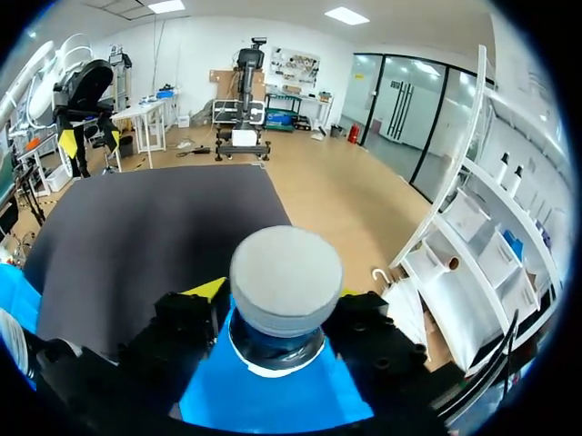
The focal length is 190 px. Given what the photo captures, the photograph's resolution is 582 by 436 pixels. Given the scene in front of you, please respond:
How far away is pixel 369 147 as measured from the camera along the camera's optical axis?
3601mm

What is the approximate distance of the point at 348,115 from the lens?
13.162 feet

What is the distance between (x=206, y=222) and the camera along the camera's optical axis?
13.91 inches

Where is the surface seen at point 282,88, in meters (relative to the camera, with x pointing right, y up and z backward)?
(0.040, 2.661, -3.506)

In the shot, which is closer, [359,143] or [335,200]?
[335,200]

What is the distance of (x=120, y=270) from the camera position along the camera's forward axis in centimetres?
22.7

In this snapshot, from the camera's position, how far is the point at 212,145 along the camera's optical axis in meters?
2.52

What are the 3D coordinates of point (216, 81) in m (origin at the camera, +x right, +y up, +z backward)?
(-1.226, 2.539, -2.932)

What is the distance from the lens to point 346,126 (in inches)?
162.72

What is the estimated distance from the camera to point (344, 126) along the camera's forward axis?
4.18 meters

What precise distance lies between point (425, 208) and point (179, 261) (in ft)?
9.48

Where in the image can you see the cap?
[285,272]

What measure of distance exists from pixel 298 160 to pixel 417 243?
1.84 m

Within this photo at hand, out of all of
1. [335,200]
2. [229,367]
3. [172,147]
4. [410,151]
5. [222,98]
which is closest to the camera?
[229,367]

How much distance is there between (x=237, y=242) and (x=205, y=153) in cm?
232.3

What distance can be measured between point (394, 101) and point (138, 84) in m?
5.08

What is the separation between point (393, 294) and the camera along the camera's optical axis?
38.98 inches

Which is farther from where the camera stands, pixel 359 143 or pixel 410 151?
pixel 359 143
